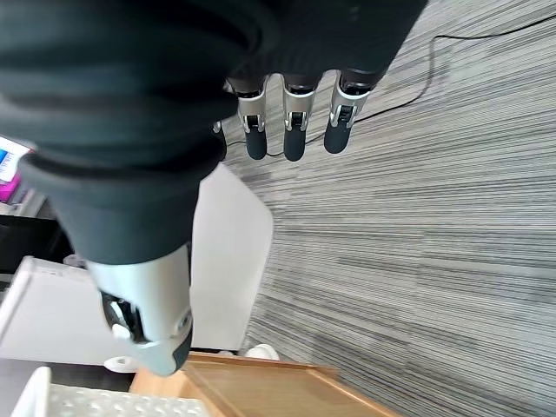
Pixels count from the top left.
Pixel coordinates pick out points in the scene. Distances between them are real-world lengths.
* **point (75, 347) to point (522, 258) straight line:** 82 cm
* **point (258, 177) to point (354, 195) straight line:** 46 cm
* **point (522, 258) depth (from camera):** 46 cm
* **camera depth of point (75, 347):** 53 cm
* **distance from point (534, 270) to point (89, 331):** 81 cm
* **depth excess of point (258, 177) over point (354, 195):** 35 cm
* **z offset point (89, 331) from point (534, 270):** 10 cm
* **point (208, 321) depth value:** 75 cm
